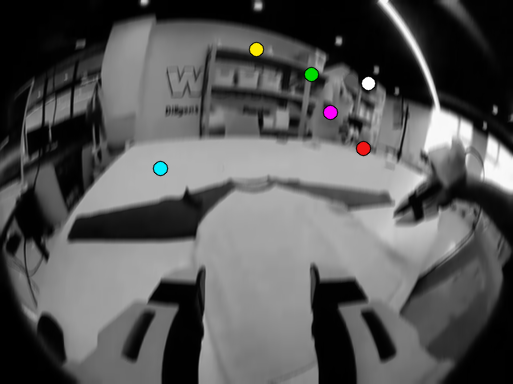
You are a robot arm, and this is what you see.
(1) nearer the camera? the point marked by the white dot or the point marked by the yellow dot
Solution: point marked by the yellow dot
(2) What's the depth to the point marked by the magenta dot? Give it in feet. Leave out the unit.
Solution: 4.5
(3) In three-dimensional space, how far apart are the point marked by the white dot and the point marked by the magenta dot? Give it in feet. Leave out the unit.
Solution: 12.9
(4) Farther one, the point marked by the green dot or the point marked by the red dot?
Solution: point marked by the green dot
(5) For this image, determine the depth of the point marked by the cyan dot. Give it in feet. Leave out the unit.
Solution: 1.7
